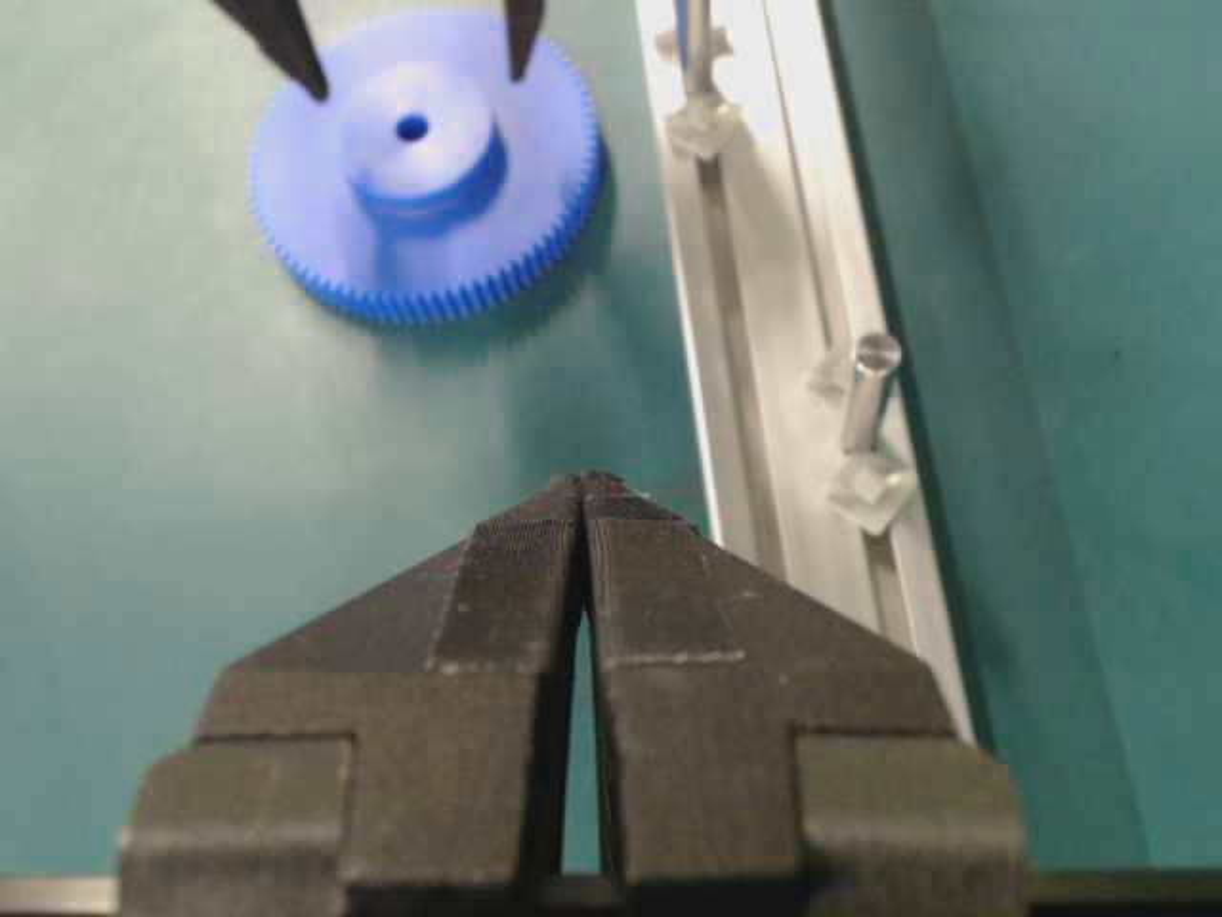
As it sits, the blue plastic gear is 2.7 centimeters tall.
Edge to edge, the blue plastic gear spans 12.0 centimeters.
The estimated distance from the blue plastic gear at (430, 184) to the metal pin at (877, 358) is 17.2 centimeters.
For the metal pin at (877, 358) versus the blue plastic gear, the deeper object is the blue plastic gear.
